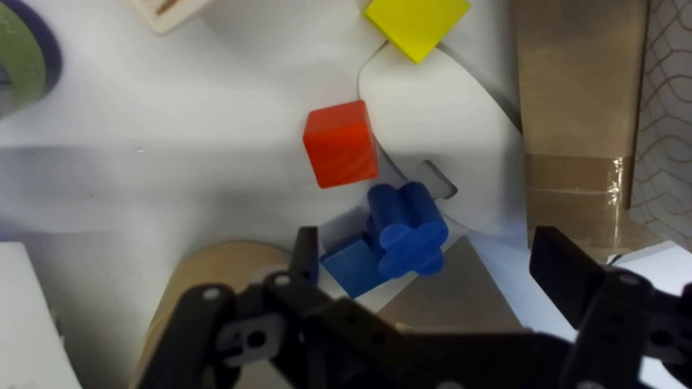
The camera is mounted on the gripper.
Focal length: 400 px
The distance from the camera to the red block seen at (344, 152) is eighteen centimetres.
The distance from the camera to the surface at (590, 219) is twenty centimetres.
The distance from the camera to the flower-shaped blue block seen at (413, 250) is nineteen centimetres.
The distance from the camera to the blue square seen at (354, 268) is twenty-three centimetres.
The distance from the camera to the surface at (607, 135) is seventeen centimetres.
